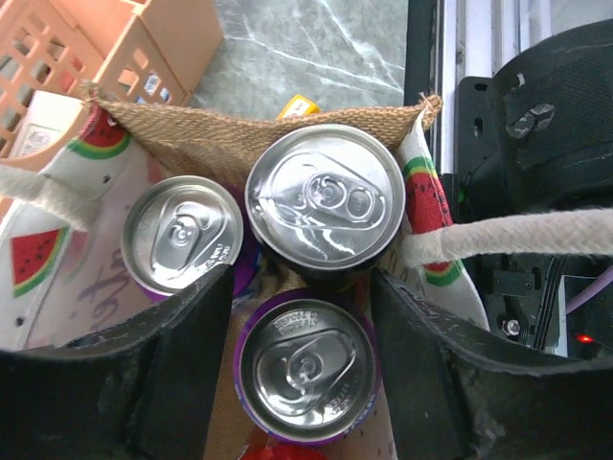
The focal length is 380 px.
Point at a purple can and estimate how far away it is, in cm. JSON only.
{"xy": [307, 379], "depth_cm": 14.5}
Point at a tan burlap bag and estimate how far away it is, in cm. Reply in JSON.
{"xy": [214, 146], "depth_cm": 15.4}
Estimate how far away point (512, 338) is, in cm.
24.6
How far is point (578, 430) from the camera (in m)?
0.030
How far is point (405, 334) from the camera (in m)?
0.086
